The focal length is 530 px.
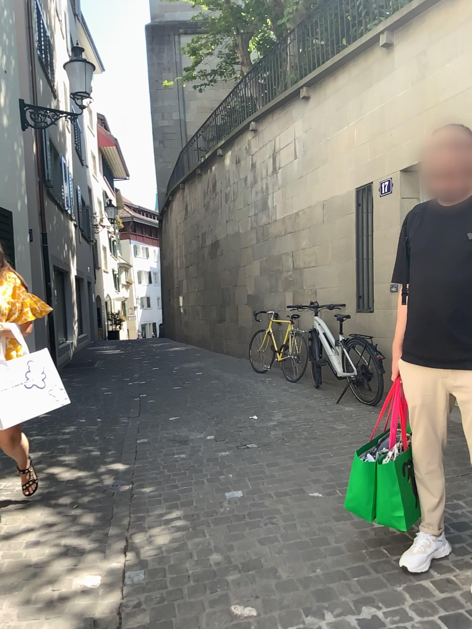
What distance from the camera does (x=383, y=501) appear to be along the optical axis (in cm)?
232

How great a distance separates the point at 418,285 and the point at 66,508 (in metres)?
2.51

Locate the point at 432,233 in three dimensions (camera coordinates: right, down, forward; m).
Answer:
(0.78, -0.32, 2.12)

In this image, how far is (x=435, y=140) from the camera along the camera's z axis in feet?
6.71

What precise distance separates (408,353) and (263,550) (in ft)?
3.97

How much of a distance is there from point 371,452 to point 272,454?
5.78 ft

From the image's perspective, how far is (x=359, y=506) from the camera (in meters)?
2.38

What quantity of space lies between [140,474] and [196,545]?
1273 millimetres

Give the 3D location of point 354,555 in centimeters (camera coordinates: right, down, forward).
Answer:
(55, 113, 247)

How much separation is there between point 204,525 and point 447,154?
223cm

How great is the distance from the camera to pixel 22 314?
3119mm

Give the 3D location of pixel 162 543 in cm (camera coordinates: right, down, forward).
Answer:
(-39, 120, 276)

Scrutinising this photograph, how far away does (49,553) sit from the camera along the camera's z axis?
2695 millimetres

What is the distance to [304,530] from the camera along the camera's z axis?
2768mm

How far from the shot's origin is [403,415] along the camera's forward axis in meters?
2.41

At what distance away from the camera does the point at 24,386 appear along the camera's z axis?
297 cm

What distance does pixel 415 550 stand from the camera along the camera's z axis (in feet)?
7.36
